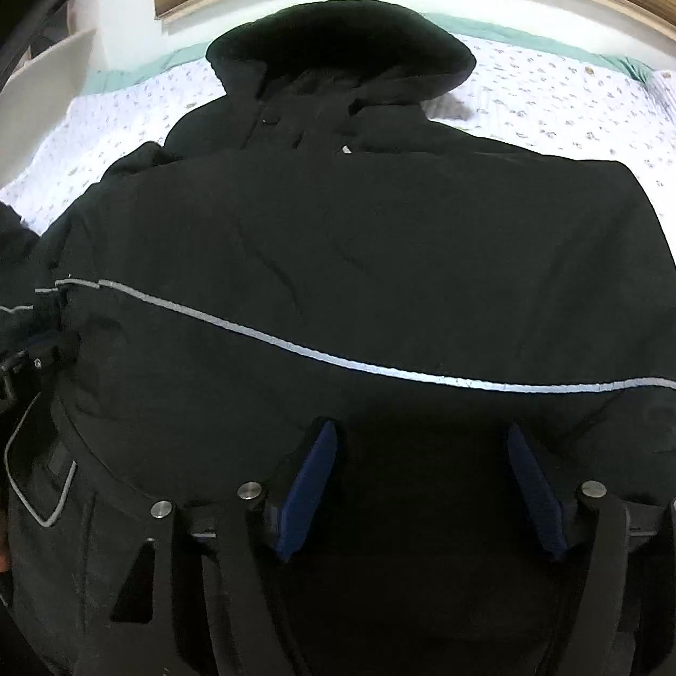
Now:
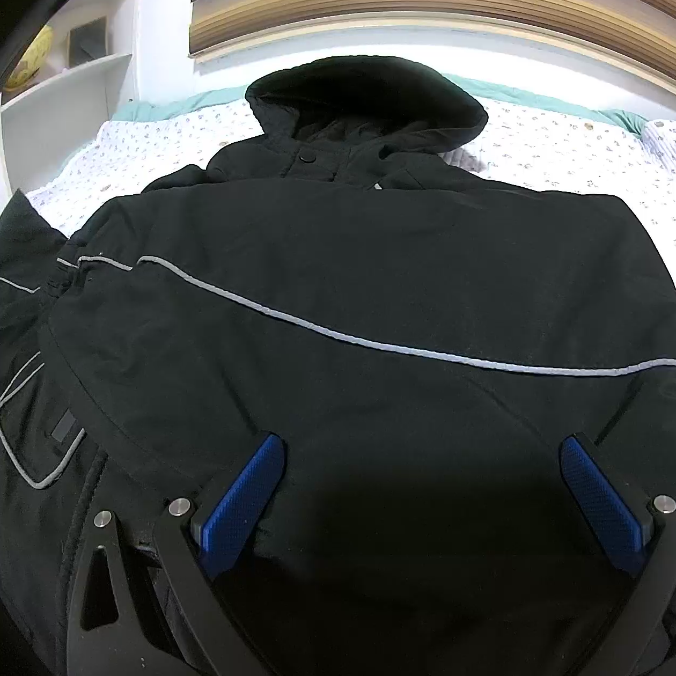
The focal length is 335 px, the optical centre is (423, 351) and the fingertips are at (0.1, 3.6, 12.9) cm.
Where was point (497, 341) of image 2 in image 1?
[475, 356]
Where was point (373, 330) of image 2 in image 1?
[340, 345]
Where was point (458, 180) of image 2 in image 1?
[440, 139]
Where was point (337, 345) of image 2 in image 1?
[302, 362]
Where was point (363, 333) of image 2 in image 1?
[329, 349]
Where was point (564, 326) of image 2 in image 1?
[551, 337]
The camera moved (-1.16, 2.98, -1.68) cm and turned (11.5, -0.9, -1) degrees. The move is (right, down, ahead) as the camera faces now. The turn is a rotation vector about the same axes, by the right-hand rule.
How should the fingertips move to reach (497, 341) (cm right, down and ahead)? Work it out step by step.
In image 1: (475, 356)
Lens distortion: small
Without the rotation = (475, 356) rotated by (-11.5, 0.9, 1) degrees = (481, 425)
Shift in y = 425 - 341 = 84 px
Pixels from centre = 425 - 351 = 74 px
Depth = (focal length * move down - pixels from centre * move ahead) / shift = (335 * 2.98 - 74 * (-1.68)) / 84 = (998.3 - (-124.32)) / 84 = 1122.62 / 84 = 13.4 cm
Right of the camera = (x - centre x) * depth / focal length = (497 - 423) * 13.4 / 335 = 3.0 cm
Down from the camera = (y - centre y) * depth / focal length = (341 - 351) * 13.4 / 335 = -0.4 cm
Offset = (right, down, depth) - fingertips = (3.0, -0.4, 13.4) - (0.1, 3.6, 12.9) = (2.9, -4.0, 0.5) cm
Between the fingers? no
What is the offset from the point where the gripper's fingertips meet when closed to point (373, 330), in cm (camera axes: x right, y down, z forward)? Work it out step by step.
In image 1: (340, 345)
Lens distortion: small
Without the rotation = (340, 345) rotated by (-11.5, 0.9, 1) degrees = (344, 411)
Shift in y = 411 - 330 = 81 px
Pixels from centre = 411 - 351 = 60 px
Depth = (focal length * move down - pixels from centre * move ahead) / shift = (335 * 2.98 - 60 * (-1.68)) / 81 = (998.3 - (-100.8)) / 81 = 1099.1 / 81 = 13.6 cm
Right of the camera = (x - centre x) * depth / focal length = (373 - 423) * 13.6 / 335 = -2.0 cm
Down from the camera = (y - centre y) * depth / focal length = (330 - 351) * 13.6 / 335 = -0.9 cm
Offset = (right, down, depth) - fingertips = (-2.0, -0.9, 13.6) - (0.1, 3.6, 12.9) = (-2.1, -4.5, 0.7) cm
Between the fingers? no
